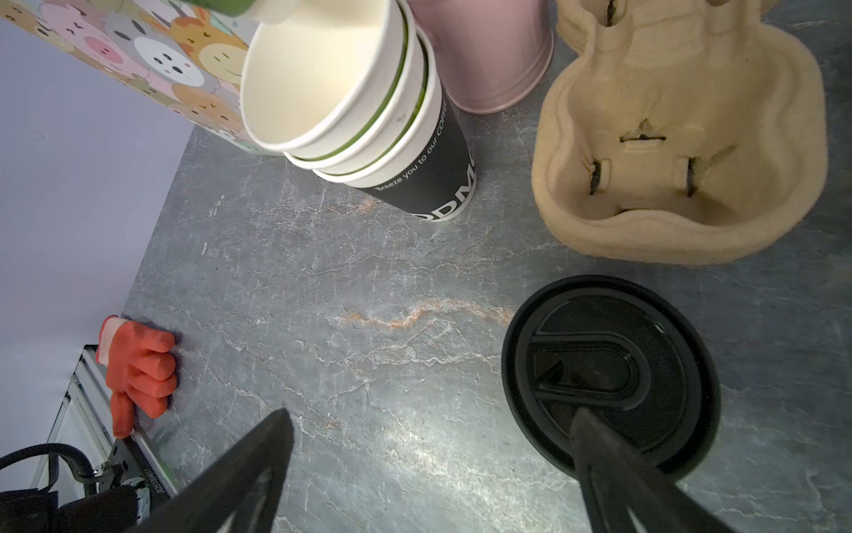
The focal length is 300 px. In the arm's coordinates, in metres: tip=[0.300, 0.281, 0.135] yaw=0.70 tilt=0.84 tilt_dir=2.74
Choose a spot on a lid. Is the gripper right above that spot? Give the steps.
Lid: pixel (608, 373)
Where the gripper would land: (511, 382)
Error right in the picture ≈ 0.055 m
Error up in the picture ≈ 0.011 m
Picture right, in the arm's axes = (cos(yaw), sin(yaw)) = (cos(0.70), sin(0.70)) = (0.765, 0.644)
Picture up, in the arm's axes = (-sin(yaw), cos(yaw)) = (-0.644, 0.765)
Move = error right × picture right + error up × picture up = 0.055 × (0.765, 0.644) + 0.011 × (-0.644, 0.765) = (0.035, 0.044) m
Target = tip + move = (0.300, 0.281) + (0.035, 0.044) = (0.335, 0.325) m
Length of the move = √(0.035² + 0.044²) = 0.056 m
Lined up (within 0.02 m)? 0.056 ≥ 0.02, so no
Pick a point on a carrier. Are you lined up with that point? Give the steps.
Carrier: pixel (682, 152)
Where the gripper would land: (511, 382)
Error right in the picture ≈ 0.108 m
Error up in the picture ≈ 0.119 m
Picture right, in the arm's axes = (cos(yaw), sin(yaw)) = (cos(0.70), sin(0.70)) = (0.765, 0.644)
Picture up, in the arm's axes = (-sin(yaw), cos(yaw)) = (-0.644, 0.765)
Move = error right × picture right + error up × picture up = 0.108 × (0.765, 0.644) + 0.119 × (-0.644, 0.765) = (0.006, 0.161) m
Target = tip + move = (0.300, 0.281) + (0.006, 0.161) = (0.306, 0.442) m
Length of the move = √(0.006² + 0.161²) = 0.161 m
Lined up (within 0.02 m)? 0.161 ≥ 0.02, so no
